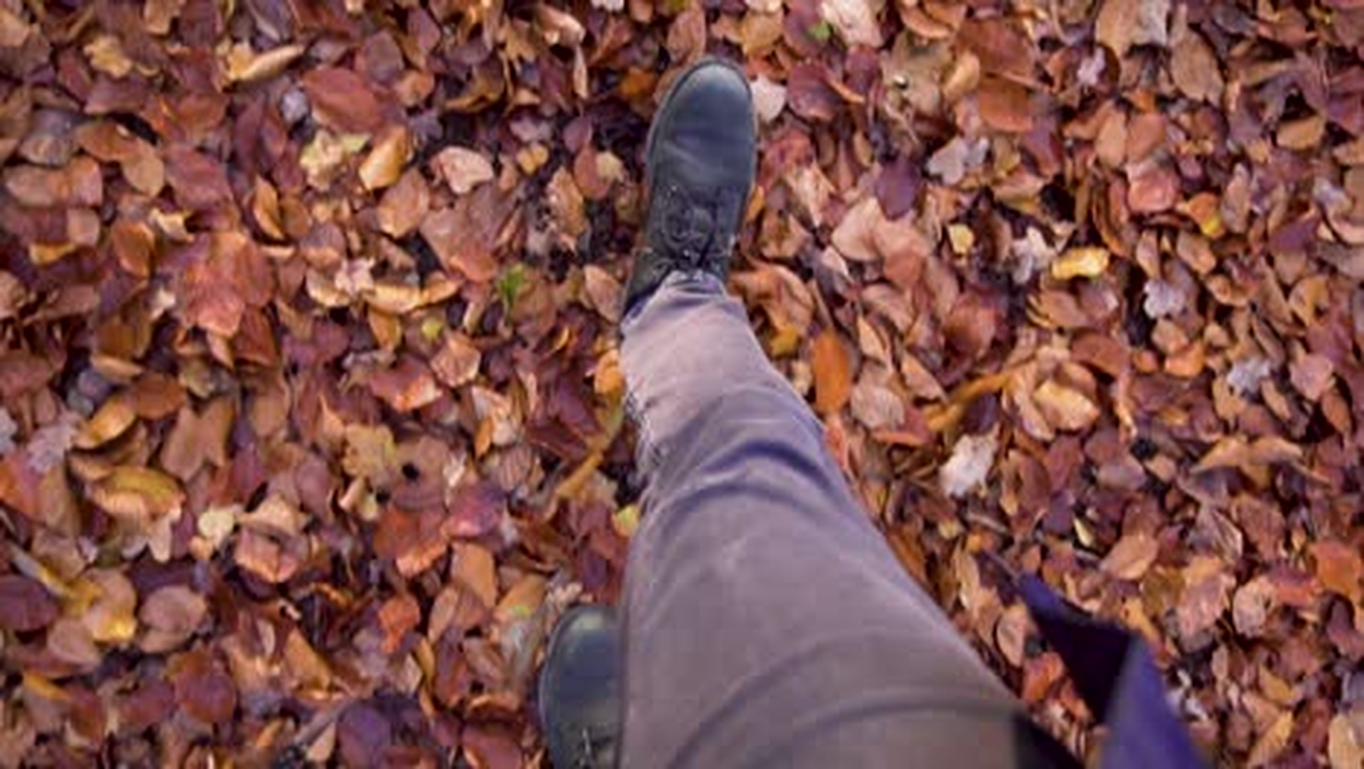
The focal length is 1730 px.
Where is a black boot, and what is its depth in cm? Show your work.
Location: (698, 176)
Opposite edges: (633, 307), (724, 65)
Size in pixels = √((724 − 633)² + (307 − 65)²) = 259 px
Real size ≈ 24.5 cm
Distance from the camera = focal length × real size ÷ size in pixels = 1730 × 24.5 ÷ 259 = 163.6 cm
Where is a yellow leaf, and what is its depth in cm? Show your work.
Location: (138, 493)
Opposite edges: (91, 490), (182, 496)
Size in pixels = √((182 − 91)² + (496 − 490)²) = 91 px
Real size ≈ 8.1 cm
Distance from the camera = focal length × real size ÷ size in pixels = 1730 × 8.1 ÷ 91 = 154.0 cm
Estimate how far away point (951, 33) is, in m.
1.73
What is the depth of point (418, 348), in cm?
162.8
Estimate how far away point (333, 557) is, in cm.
159.5
